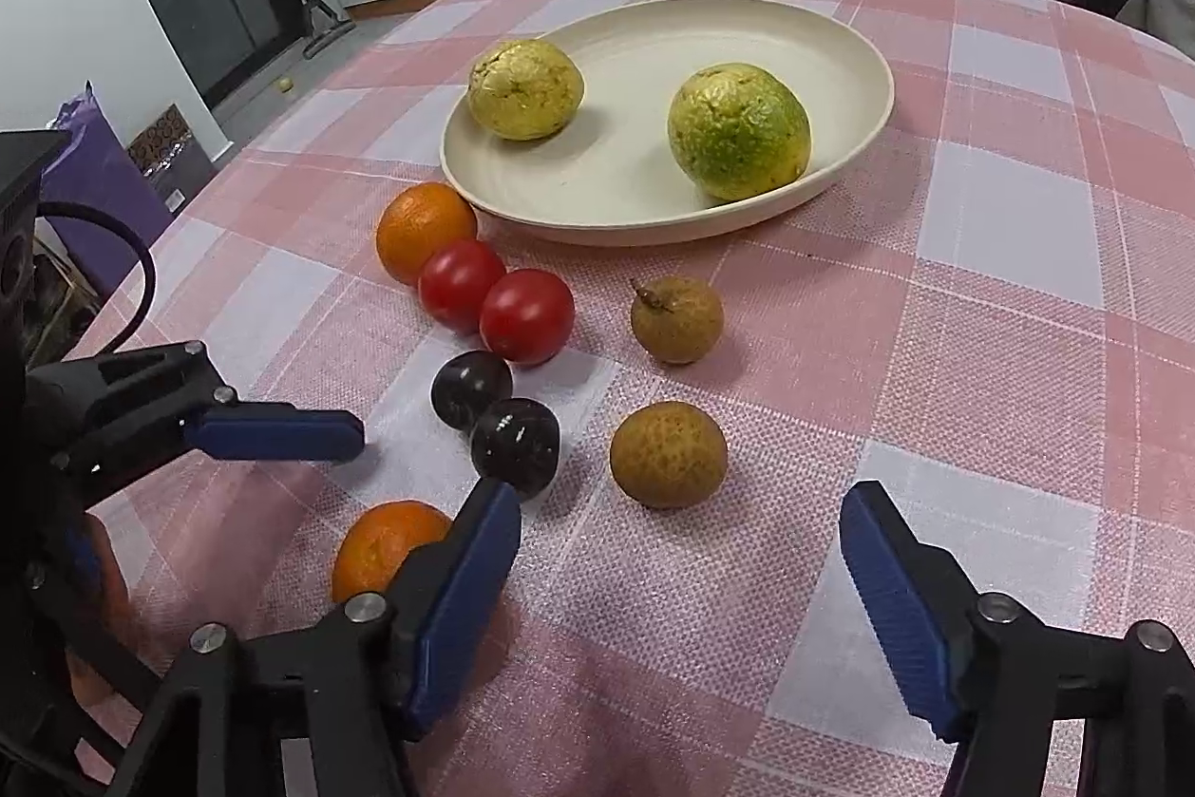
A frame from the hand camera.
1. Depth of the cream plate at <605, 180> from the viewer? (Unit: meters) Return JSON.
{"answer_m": 0.226}
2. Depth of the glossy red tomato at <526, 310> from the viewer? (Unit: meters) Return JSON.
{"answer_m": 0.165}
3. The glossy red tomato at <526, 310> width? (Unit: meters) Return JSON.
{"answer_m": 0.027}
